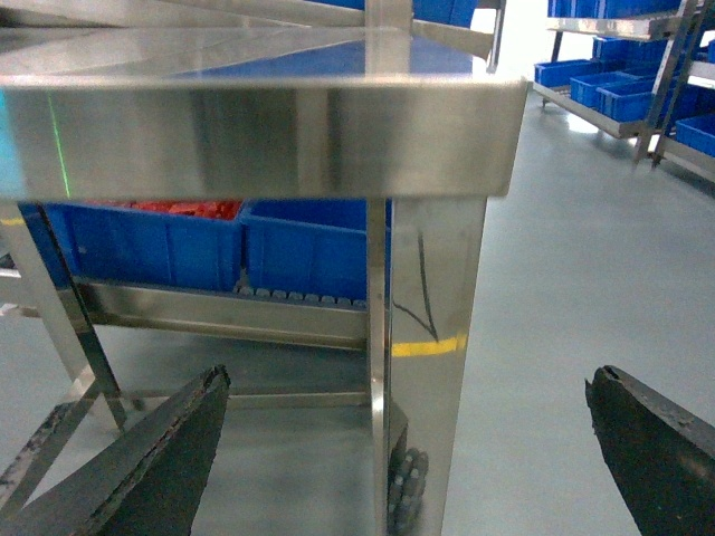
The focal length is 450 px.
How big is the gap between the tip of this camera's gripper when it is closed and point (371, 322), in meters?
0.701

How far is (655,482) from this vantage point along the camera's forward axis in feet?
0.259

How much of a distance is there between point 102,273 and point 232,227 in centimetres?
30.9

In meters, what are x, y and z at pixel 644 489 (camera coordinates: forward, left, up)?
(0.082, -0.052, -0.040)

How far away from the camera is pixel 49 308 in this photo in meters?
0.783

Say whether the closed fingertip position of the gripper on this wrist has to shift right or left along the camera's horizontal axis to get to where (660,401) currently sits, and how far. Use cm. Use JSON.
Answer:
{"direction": "right", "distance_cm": 4.6}

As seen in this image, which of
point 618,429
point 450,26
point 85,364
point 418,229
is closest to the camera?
point 618,429

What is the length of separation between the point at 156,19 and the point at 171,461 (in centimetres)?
79.0

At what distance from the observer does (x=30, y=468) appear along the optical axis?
70.2 centimetres

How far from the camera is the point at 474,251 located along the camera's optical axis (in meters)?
0.211

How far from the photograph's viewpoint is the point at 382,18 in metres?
0.661

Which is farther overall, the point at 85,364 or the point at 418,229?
the point at 85,364

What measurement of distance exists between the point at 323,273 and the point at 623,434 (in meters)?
0.887

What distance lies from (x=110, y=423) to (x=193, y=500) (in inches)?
40.16

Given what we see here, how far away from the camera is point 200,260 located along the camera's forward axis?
0.925 meters

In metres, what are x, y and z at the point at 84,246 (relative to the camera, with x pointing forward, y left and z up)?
(0.894, 0.564, 0.063)

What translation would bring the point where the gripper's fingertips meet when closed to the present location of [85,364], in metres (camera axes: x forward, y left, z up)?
(0.753, 0.546, -0.146)

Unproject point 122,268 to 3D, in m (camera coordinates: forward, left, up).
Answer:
(0.926, 0.505, 0.018)

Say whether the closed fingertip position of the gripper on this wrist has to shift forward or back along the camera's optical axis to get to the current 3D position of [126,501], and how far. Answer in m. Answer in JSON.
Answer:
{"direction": "back", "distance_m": 0.033}

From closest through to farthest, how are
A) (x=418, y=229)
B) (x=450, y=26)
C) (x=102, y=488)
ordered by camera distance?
(x=102, y=488), (x=418, y=229), (x=450, y=26)

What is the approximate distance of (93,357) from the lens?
0.865m

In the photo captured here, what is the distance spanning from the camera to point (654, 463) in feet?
0.259

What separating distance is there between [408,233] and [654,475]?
0.446 ft

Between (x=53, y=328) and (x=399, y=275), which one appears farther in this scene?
(x=53, y=328)

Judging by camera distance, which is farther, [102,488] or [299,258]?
[299,258]

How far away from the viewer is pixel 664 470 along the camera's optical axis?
0.077 metres
